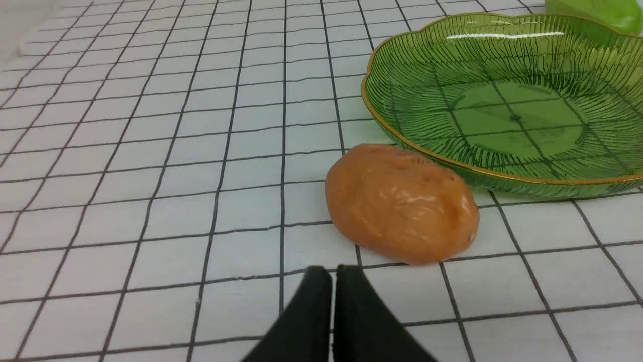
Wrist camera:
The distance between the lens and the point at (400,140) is 303mm.
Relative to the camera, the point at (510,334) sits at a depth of 232mm.
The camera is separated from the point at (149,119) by 407mm.
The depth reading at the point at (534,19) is 419mm.
